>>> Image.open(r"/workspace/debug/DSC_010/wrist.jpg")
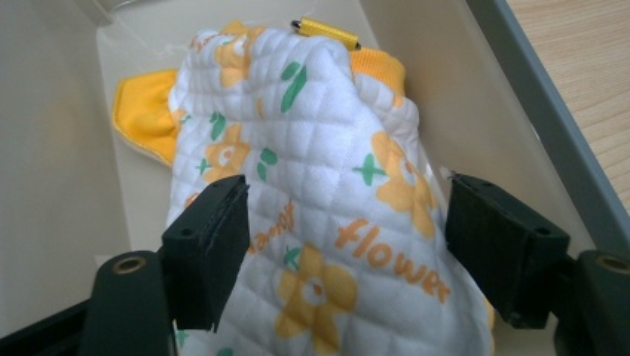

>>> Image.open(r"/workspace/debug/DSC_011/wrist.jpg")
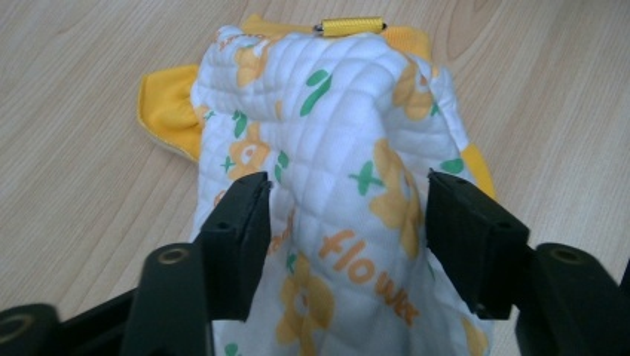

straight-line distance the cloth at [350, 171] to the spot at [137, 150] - 15.6cm.
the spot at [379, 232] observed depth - 7.8cm.
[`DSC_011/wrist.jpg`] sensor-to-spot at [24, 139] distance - 19.0cm.
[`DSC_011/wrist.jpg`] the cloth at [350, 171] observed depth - 8.1cm.
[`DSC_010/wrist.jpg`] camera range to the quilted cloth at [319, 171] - 8.5cm.
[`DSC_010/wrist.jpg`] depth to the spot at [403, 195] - 8.1cm.
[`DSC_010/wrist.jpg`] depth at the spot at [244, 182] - 10.7cm.
